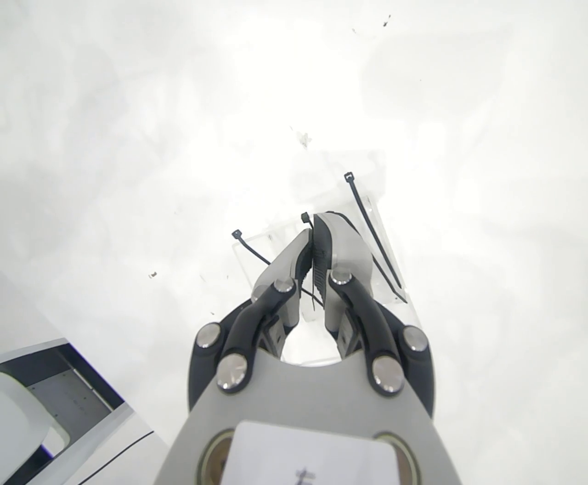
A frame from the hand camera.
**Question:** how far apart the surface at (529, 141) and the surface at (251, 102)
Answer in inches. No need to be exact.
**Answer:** Approx. 7 inches.

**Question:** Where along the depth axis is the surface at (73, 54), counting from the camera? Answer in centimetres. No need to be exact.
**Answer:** Approx. 18 centimetres.

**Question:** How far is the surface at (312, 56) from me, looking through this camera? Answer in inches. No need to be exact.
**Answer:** Approx. 5 inches.

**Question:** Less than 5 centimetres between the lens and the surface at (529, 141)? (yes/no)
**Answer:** No.

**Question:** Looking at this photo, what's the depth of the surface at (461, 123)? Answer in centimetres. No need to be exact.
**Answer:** Approx. 12 centimetres.

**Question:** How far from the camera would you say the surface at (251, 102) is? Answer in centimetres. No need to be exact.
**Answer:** Approx. 15 centimetres.

